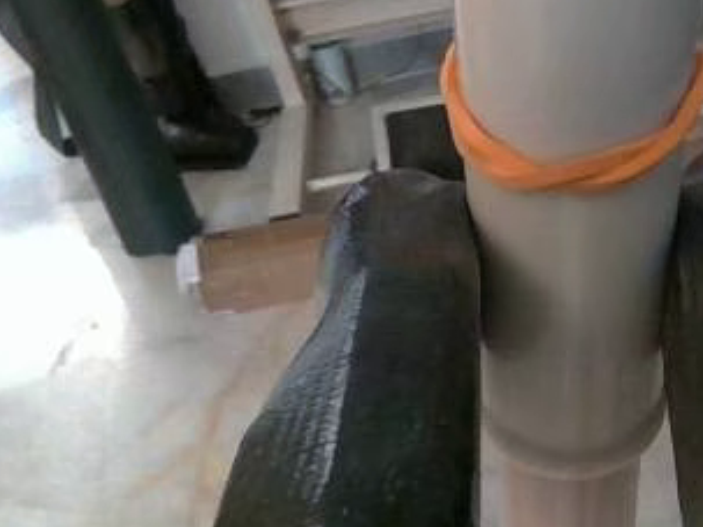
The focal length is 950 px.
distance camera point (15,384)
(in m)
1.372 meters, roughly.

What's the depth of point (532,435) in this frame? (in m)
I'd say 0.105 meters.

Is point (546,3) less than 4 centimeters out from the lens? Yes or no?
no

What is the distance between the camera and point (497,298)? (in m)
Roughly 0.092 meters from the viewpoint.

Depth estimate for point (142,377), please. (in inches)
It's about 52.0 inches away.

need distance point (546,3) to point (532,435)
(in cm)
Around 5.5 centimeters.

